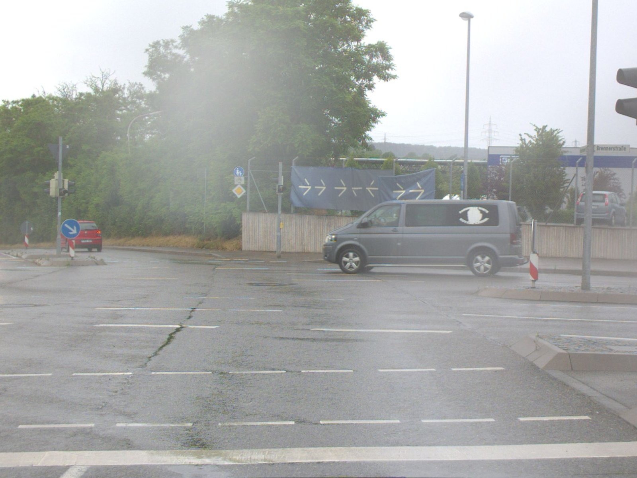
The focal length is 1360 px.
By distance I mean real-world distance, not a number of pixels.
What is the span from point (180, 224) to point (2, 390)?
2363 inches

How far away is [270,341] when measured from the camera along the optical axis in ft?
53.0

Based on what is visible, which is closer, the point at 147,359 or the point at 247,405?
the point at 247,405

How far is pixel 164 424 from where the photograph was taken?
32.6 ft

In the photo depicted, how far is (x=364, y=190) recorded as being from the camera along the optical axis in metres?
48.8

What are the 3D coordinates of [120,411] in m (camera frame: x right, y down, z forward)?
(-1.49, 1.29, 10.31)

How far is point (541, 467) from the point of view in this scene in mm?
8072

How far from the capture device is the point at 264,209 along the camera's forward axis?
54887mm

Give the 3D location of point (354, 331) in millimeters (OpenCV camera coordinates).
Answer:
(455, 1169, 17374)

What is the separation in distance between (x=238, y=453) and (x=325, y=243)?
41.5 metres

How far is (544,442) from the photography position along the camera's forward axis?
893cm

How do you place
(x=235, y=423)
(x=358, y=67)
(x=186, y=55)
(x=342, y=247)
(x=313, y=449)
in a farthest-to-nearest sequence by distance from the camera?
1. (x=186, y=55)
2. (x=358, y=67)
3. (x=342, y=247)
4. (x=235, y=423)
5. (x=313, y=449)

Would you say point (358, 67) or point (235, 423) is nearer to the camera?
point (235, 423)

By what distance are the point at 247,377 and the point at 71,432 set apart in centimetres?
339

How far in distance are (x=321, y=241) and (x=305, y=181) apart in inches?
92.8

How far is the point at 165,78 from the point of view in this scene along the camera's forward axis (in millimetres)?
73155

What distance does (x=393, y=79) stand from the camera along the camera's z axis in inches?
2207

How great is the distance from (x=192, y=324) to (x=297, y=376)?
247 inches

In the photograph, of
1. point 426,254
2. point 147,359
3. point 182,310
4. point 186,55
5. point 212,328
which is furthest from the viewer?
point 186,55

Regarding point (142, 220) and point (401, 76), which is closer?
point (401, 76)

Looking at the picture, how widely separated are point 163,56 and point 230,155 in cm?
672

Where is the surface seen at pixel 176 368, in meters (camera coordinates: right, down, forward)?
(-1.36, 1.23, 13.13)

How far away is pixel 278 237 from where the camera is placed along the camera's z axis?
51.9m
